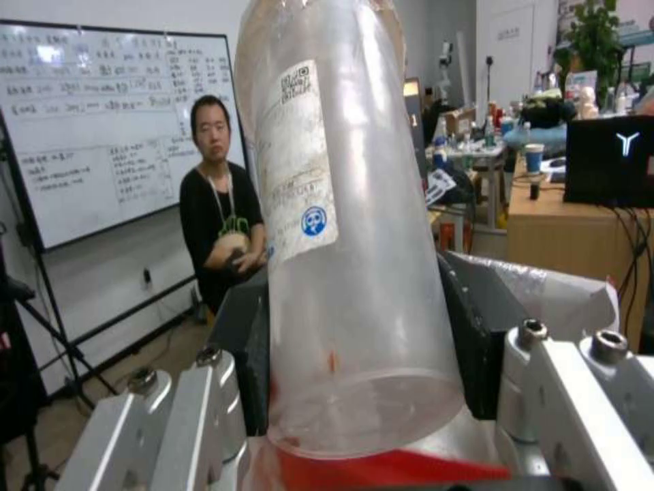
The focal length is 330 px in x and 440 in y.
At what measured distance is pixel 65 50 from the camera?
1855 millimetres

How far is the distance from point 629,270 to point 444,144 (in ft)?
4.738

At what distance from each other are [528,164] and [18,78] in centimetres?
267.4

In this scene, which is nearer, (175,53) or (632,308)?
(632,308)

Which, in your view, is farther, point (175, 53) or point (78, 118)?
point (175, 53)

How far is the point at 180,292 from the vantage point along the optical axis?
271.1 centimetres

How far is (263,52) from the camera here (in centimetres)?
12.0

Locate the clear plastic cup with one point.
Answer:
[340,226]

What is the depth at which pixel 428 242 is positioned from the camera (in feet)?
0.315

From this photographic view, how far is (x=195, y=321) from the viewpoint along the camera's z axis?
272.3cm

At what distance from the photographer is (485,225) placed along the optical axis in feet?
11.596

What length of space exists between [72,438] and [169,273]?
1.032m

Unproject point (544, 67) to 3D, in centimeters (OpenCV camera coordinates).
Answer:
(319.0, -197.7, 476.6)

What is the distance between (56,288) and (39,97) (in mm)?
854

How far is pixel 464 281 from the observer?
93 millimetres

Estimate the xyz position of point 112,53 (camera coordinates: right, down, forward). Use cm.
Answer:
(-132.1, -90.6, 203.4)

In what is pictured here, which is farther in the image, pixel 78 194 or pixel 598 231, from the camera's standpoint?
pixel 78 194

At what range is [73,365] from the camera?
6.624 feet
